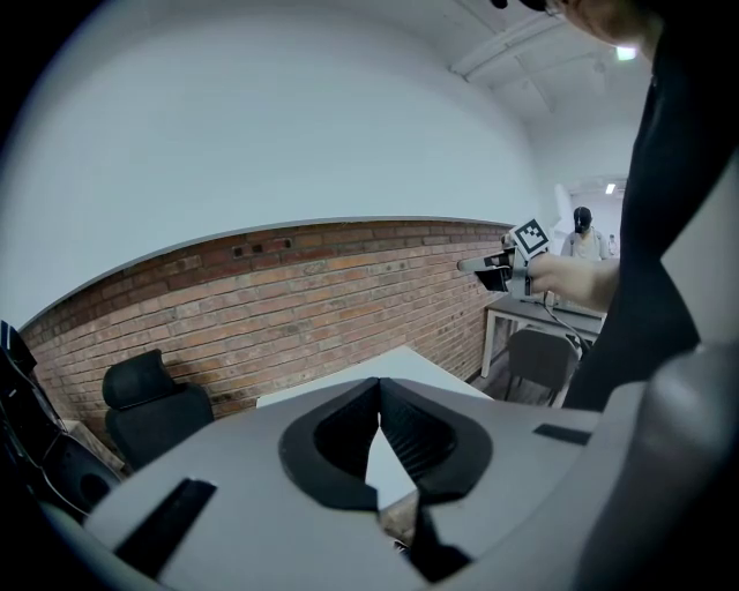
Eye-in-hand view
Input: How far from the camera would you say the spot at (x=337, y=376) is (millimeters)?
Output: about 786 mm
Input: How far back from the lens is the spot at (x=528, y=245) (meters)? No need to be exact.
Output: about 0.25 m
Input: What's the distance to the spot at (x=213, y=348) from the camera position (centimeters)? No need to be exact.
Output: about 56 cm
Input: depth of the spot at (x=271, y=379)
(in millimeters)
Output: about 683 mm
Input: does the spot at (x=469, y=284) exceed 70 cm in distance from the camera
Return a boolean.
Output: true
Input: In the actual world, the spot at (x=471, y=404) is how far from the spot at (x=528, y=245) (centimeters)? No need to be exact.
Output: about 34 cm
